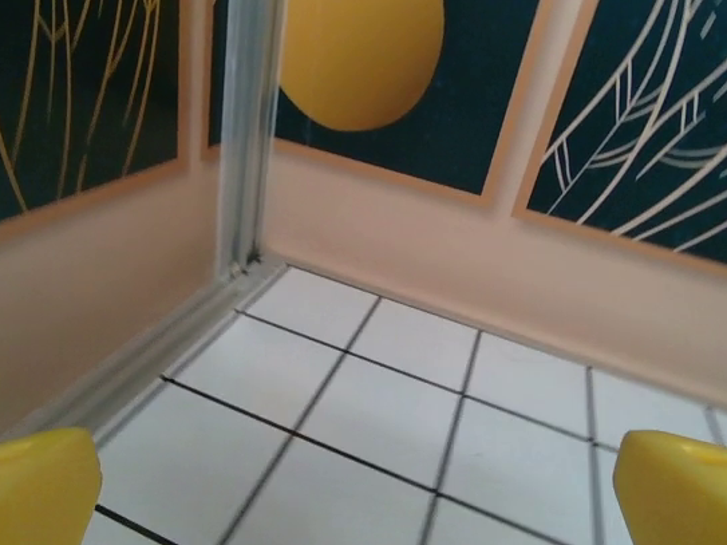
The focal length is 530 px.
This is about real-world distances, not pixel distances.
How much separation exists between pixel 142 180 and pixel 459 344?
0.304 meters

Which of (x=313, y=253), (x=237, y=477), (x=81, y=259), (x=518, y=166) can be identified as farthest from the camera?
(x=313, y=253)

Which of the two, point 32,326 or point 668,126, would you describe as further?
point 668,126

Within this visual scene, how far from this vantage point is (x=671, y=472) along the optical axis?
8.1 cm

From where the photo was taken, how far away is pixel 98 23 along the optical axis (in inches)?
13.15

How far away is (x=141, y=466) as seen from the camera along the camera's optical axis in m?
0.309

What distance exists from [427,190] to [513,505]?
0.930 feet

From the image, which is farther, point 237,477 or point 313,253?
point 313,253

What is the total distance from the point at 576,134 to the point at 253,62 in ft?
0.968

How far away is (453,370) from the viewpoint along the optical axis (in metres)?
0.443

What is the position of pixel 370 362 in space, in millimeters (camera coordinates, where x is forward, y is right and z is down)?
(436, 5, 73)

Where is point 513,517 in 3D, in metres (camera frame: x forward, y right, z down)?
(0.328, 0.092, 0.150)

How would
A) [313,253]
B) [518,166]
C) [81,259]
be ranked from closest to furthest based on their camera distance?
[81,259] → [518,166] → [313,253]

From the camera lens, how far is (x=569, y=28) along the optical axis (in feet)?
1.364

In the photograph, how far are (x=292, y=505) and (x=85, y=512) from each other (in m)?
0.236

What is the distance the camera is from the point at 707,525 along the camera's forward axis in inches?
2.90

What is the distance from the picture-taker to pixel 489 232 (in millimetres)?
502

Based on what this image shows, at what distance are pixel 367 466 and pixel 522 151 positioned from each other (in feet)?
0.967

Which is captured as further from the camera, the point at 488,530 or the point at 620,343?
the point at 620,343

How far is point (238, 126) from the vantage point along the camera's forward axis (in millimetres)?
508

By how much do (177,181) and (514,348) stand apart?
0.338 metres

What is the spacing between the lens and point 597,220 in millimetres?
466

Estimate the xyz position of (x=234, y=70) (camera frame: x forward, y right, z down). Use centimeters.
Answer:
(48.0, -11.8, -18.6)
